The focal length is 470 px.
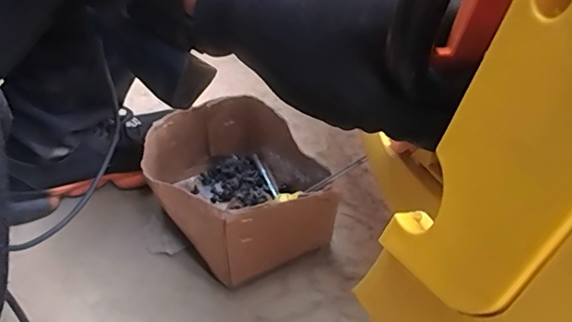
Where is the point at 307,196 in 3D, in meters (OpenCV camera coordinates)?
(0.020, 0.034, 0.445)

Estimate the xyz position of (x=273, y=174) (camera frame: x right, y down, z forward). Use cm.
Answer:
(-1.5, 1.7, 59.4)

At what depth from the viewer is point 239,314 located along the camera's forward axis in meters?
0.458

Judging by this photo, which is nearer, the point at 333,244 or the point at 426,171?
the point at 426,171

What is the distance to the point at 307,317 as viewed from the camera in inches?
18.03

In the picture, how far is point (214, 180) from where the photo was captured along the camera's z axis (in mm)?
601

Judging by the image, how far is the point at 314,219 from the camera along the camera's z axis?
1.555ft

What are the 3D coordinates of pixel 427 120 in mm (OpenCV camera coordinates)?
(66, -18, 216)

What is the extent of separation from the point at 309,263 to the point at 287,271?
2.6cm

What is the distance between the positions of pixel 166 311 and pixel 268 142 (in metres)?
0.238

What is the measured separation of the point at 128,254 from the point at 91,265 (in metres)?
0.040

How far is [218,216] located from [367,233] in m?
0.200

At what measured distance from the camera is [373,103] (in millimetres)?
212

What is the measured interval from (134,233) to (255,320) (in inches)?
7.34

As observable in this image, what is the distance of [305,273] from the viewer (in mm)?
497

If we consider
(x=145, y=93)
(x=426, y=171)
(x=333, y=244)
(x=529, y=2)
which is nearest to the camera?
(x=529, y=2)

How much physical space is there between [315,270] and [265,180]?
135 mm

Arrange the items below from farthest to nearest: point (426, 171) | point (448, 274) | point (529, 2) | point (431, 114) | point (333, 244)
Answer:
point (333, 244), point (426, 171), point (431, 114), point (448, 274), point (529, 2)

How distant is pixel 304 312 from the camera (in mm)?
463

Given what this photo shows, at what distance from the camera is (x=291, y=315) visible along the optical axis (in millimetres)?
459

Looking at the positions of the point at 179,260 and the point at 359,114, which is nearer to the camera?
the point at 359,114

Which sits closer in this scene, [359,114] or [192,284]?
[359,114]

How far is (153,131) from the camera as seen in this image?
52.9 cm
